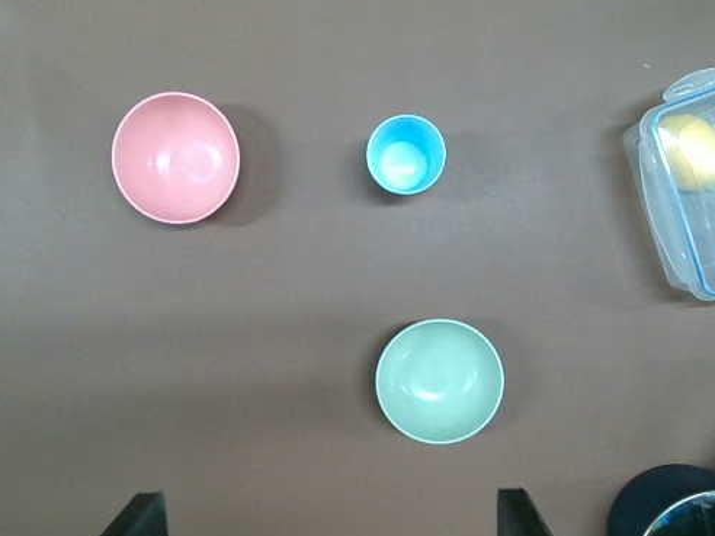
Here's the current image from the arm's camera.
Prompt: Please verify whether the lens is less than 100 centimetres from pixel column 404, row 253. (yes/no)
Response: yes

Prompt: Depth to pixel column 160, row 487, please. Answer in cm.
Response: 66.2 centimetres

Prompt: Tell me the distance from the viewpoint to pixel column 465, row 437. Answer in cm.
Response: 59.2 centimetres

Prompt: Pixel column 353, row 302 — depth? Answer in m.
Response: 0.639 metres

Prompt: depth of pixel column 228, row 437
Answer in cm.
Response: 65.4 centimetres

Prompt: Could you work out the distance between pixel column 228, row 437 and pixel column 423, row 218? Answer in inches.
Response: 13.4 inches

